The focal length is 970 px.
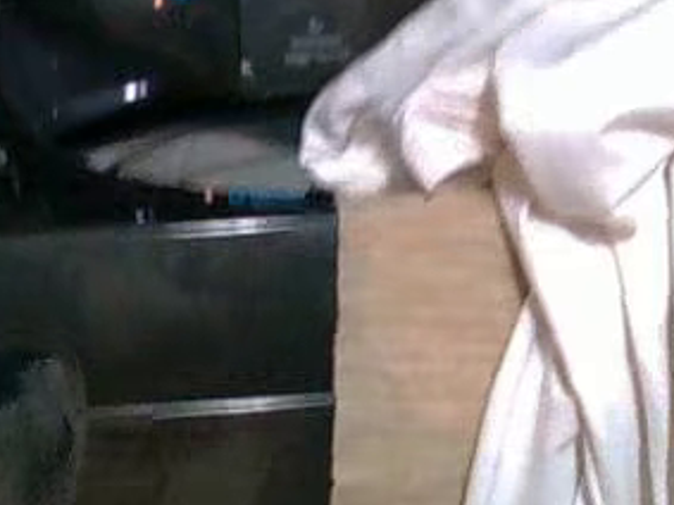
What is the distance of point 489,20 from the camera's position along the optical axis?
271mm

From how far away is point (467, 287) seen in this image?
264 millimetres

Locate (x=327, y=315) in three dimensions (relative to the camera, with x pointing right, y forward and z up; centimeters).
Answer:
(-0.3, 26.8, -1.8)

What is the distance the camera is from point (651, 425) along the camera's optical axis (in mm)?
254

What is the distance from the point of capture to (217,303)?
0.877ft

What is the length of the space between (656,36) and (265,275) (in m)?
0.115

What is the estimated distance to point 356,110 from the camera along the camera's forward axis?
1.002ft

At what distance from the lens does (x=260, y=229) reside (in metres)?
0.263

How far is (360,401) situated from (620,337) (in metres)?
0.072

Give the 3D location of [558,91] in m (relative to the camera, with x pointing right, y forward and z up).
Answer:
(0.054, 0.239, 0.039)

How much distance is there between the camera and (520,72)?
9.72 inches

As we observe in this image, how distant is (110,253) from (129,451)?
0.198 ft

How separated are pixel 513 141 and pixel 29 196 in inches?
5.69

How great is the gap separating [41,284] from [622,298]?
0.513 feet

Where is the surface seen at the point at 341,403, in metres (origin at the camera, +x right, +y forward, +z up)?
(0.001, 0.272, -0.043)

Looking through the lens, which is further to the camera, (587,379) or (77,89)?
(77,89)

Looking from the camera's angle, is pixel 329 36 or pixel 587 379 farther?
pixel 329 36

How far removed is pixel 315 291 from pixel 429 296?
3.1 cm

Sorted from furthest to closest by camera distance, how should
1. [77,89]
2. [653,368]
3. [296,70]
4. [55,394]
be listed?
[296,70]
[77,89]
[653,368]
[55,394]

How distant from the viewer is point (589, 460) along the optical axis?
264 millimetres

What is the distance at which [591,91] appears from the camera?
0.776 feet

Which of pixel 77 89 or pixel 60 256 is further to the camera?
pixel 77 89

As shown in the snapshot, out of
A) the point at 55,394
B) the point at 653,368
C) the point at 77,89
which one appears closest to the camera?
the point at 55,394
